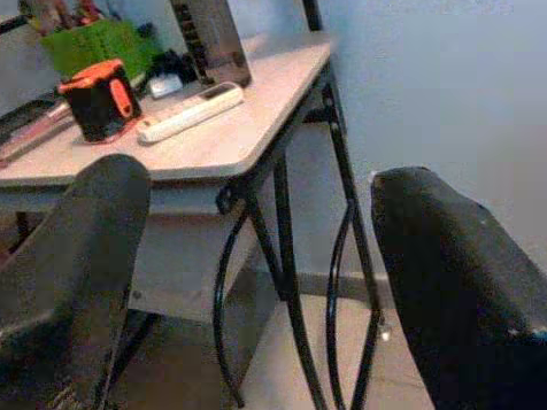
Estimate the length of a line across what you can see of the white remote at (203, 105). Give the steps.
Actual size: about 13.9 cm
Edge pixels: (138, 136), (240, 89)
Apparent size = sqrt((240 - 138)^2 + (136 - 89)^2) = 112 px
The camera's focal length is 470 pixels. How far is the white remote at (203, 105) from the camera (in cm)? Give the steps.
Depth = focal length * actual size / apparent size = 470 * 13.9 / 112 = 58.3 cm
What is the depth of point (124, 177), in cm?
9.0
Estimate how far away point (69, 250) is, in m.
0.07
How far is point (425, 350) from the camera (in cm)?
7.6
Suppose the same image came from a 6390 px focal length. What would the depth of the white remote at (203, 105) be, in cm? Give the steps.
Depth = focal length * actual size / apparent size = 6390 * 13.9 / 112 = 793.0 cm
